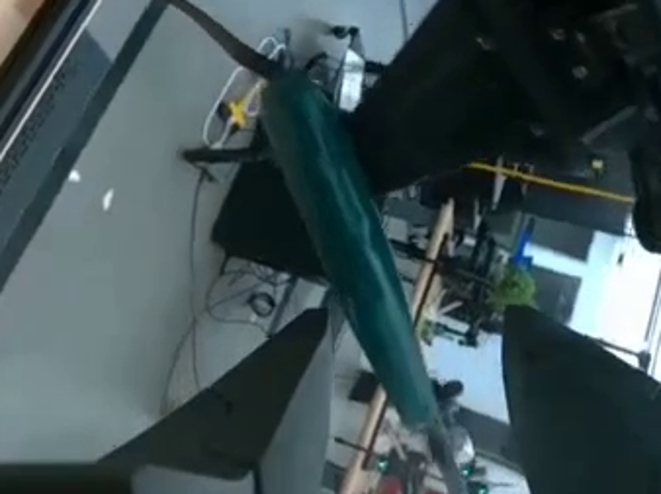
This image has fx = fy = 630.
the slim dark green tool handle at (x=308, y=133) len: 0.098 m.
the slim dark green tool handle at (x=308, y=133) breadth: 0.017 m.
